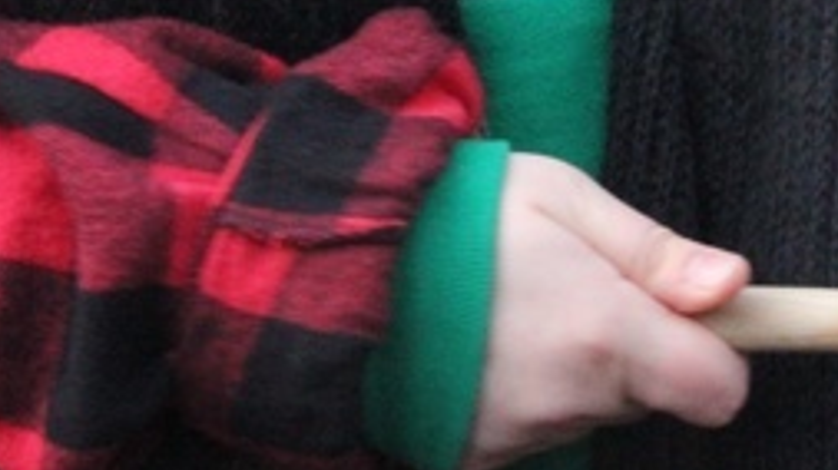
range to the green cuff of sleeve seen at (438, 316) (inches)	47.4
